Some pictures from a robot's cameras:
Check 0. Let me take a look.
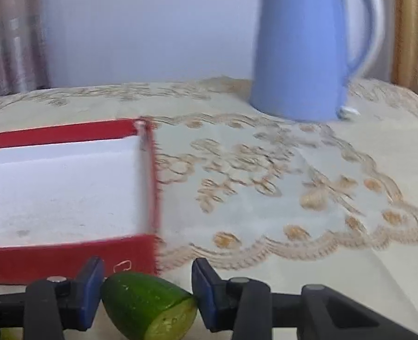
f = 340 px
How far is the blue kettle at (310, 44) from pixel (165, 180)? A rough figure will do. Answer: Roughly 292 mm
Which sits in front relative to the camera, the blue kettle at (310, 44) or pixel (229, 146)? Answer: Pixel (229, 146)
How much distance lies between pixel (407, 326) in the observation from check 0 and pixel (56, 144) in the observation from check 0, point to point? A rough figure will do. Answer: Roughly 340 mm
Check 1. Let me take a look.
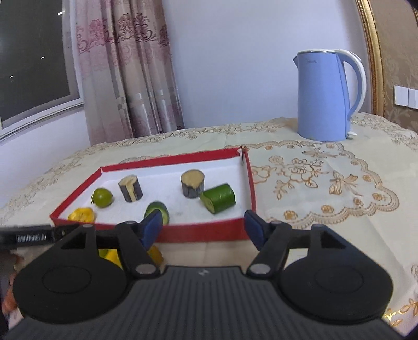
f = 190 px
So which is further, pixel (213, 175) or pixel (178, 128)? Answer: Pixel (178, 128)
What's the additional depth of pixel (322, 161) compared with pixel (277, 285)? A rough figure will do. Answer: Roughly 264 mm
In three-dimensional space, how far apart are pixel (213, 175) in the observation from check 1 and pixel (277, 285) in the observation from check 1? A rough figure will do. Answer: Roughly 293 mm
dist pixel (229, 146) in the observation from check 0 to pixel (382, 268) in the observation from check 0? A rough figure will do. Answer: Roughly 218 mm
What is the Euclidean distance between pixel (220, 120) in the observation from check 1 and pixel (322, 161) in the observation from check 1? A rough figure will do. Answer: Roughly 1008 mm
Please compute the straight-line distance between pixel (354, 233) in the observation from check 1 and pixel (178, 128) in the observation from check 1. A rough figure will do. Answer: Roughly 1292 mm
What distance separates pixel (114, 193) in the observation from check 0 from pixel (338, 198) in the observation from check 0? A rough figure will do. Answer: Roughly 191 mm
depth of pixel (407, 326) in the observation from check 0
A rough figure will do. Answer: Roughly 163 mm
